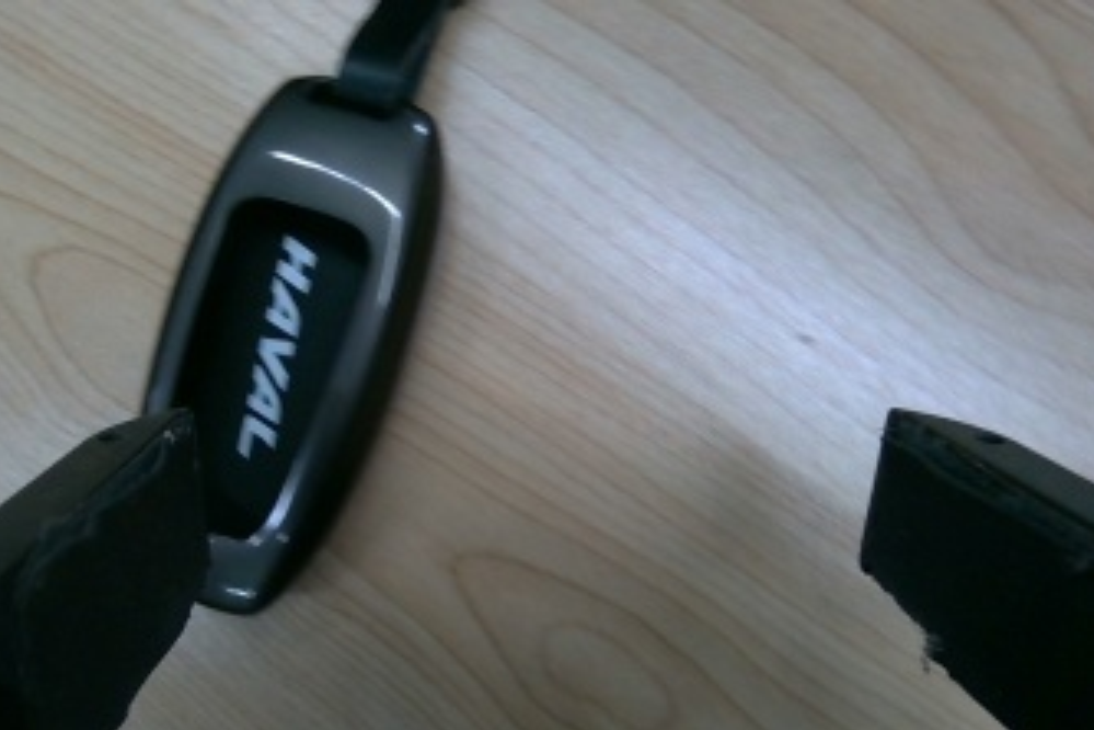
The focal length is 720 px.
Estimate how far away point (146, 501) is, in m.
0.074
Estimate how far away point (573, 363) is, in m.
0.127
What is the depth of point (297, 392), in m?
0.118
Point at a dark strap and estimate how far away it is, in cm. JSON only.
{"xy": [389, 50], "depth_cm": 11.9}
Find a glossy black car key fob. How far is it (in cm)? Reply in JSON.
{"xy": [303, 274], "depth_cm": 11.8}
